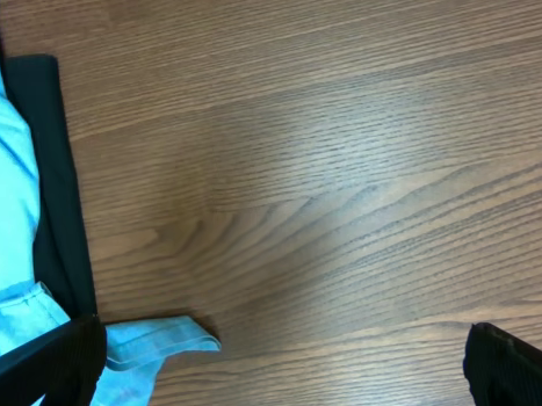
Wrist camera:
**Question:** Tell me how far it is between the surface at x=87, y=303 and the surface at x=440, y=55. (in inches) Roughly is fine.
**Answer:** ~14in

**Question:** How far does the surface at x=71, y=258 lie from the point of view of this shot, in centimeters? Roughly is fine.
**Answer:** Somewhere near 32cm.

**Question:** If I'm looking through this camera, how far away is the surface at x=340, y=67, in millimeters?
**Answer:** 310mm, roughly.

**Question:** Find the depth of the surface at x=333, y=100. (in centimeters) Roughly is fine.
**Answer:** 31cm from the camera.

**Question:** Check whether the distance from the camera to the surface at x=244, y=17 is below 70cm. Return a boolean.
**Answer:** true

